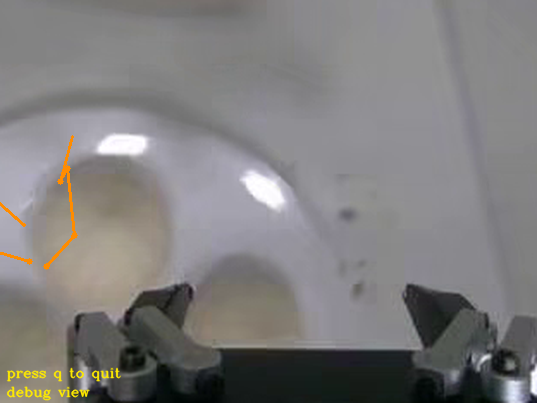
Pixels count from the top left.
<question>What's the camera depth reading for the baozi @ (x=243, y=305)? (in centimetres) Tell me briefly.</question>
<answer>The baozi @ (x=243, y=305) is at a depth of 36.1 cm.</answer>
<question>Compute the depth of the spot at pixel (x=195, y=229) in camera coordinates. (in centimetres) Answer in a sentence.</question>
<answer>From the viewpoint of this photo, the spot at pixel (x=195, y=229) is 35.4 cm away.</answer>
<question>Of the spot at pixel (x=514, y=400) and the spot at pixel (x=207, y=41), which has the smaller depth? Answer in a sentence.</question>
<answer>Of the spot at pixel (x=514, y=400) and the spot at pixel (x=207, y=41), nearest the camera position is the spot at pixel (x=514, y=400).</answer>
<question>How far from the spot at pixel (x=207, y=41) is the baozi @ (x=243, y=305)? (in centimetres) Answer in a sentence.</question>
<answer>The baozi @ (x=243, y=305) and the spot at pixel (x=207, y=41) are 17.6 cm apart.</answer>
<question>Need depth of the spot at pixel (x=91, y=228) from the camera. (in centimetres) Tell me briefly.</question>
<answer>The spot at pixel (x=91, y=228) sits 33.1 cm from the camera.</answer>
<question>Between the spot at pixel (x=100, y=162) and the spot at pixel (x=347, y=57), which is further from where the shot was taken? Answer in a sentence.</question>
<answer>When the spot at pixel (x=347, y=57) and the spot at pixel (x=100, y=162) are compared by camera distance, the farther is the spot at pixel (x=347, y=57).</answer>
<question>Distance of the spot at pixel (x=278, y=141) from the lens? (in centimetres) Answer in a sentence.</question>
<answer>The estimated depth of the spot at pixel (x=278, y=141) from the camera is 37.4 cm.</answer>
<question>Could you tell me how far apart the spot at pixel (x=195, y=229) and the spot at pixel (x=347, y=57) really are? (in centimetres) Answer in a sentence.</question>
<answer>The real-world distance between the spot at pixel (x=195, y=229) and the spot at pixel (x=347, y=57) is approximately 17.3 cm.</answer>
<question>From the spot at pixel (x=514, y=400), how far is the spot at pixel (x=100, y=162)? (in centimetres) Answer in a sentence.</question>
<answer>The straight-line distance between the spot at pixel (x=514, y=400) and the spot at pixel (x=100, y=162) is 25.6 cm.</answer>
